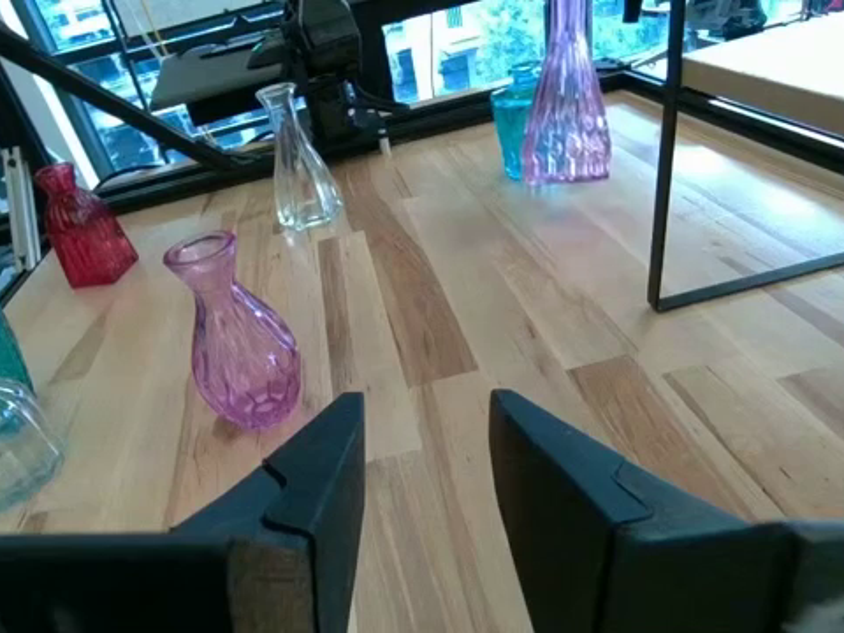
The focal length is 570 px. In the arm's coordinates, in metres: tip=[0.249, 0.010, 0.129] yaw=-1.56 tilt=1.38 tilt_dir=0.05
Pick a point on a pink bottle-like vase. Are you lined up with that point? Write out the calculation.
Pink bottle-like vase: pixel (245, 349)
Going straight down, the gripper lands: below the picture
Error right in the picture ≈ -0.100 m
Error up in the picture ≈ 0.168 m
Picture right, in the arm's axes = (cos(yaw), sin(yaw)) = (cos(-1.56), sin(-1.56)) = (0.011, -1.000)
Picture up, in the arm's axes = (-sin(yaw), cos(yaw)) = (1.000, 0.011)
Move = error right × picture right + error up × picture up = -0.100 × (0.011, -1.000) + 0.168 × (1.000, 0.011) = (0.167, 0.102) m
Goal = tip + move = (0.249, 0.010) + (0.167, 0.102) = (0.416, 0.112) m
Length of the move = √(0.167² + 0.102²) = 0.196 m
Lined up (within 0.02 m)? 0.196 ≥ 0.02, so no
